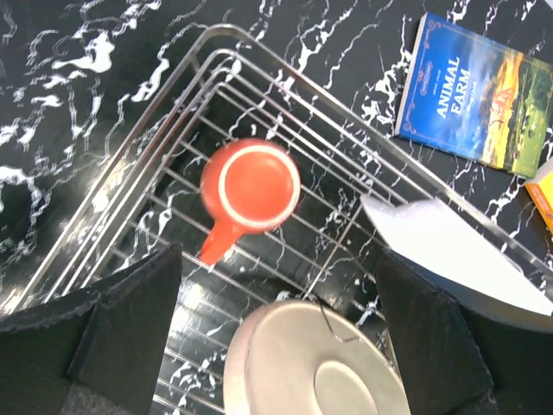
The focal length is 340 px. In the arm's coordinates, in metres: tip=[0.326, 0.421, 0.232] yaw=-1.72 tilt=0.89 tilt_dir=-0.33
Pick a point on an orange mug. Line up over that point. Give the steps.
Orange mug: at (251, 185)
Going straight down, the gripper lands at: (248, 237)
Gap right in the picture ≈ 0.000 m
Gap up in the picture ≈ 0.037 m
Picture right, in the arm's axes = (cos(yaw), sin(yaw)) = (cos(-1.72), sin(-1.72)) = (-0.149, -0.989)
Picture up, in the arm's axes = (-sin(yaw), cos(yaw)) = (0.989, -0.149)
Move = gap right * picture right + gap up * picture up = 0.000 * (-0.149, -0.989) + 0.037 * (0.989, -0.149) = (0.037, -0.006) m
Target = tip + move = (0.326, 0.421) + (0.037, -0.006) = (0.363, 0.415) m
Distance to move = sqrt(0.037^2 + (-0.006)^2) = 0.037 m
Lined up to begin with (within 0.02 m)? 0.037 >= 0.02, so no
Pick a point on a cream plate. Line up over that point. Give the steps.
Cream plate: at (287, 367)
Going straight down, the gripper lands at: (248, 237)
Gap right in the picture ≈ 0.029 m
Gap up in the picture ≈ -0.101 m
Picture right, in the arm's axes = (cos(yaw), sin(yaw)) = (cos(-1.72), sin(-1.72)) = (-0.149, -0.989)
Picture up, in the arm's axes = (-sin(yaw), cos(yaw)) = (0.989, -0.149)
Move = gap right * picture right + gap up * picture up = 0.029 * (-0.149, -0.989) + (-0.101) * (0.989, -0.149) = (-0.104, -0.014) m
Target = tip + move = (0.326, 0.421) + (-0.104, -0.014) = (0.222, 0.407) m
Distance to move = sqrt((-0.104)^2 + (-0.014)^2) = 0.105 m
Lined up to begin with (within 0.02 m)? 0.105 >= 0.02, so no
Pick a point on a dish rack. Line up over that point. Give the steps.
Dish rack: at (231, 90)
Going straight down, the gripper lands at: (248, 237)
Gap right in the picture ≈ -0.004 m
Gap up in the picture ≈ 0.146 m
Picture right, in the arm's axes = (cos(yaw), sin(yaw)) = (cos(-1.72), sin(-1.72)) = (-0.149, -0.989)
Picture up, in the arm's axes = (-sin(yaw), cos(yaw)) = (0.989, -0.149)
Move = gap right * picture right + gap up * picture up = -0.004 * (-0.149, -0.989) + 0.146 * (0.989, -0.149) = (0.145, -0.018) m
Target = tip + move = (0.326, 0.421) + (0.145, -0.018) = (0.471, 0.403) m
Distance to move = sqrt(0.145^2 + (-0.018)^2) = 0.146 m
Lined up to begin with (within 0.02 m)? 0.146 >= 0.02, so no
